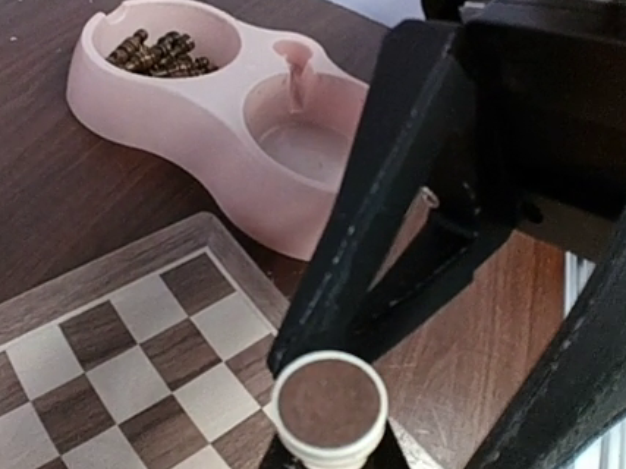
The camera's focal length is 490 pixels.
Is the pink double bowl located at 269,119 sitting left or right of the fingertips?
left

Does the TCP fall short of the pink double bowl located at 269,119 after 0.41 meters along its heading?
no

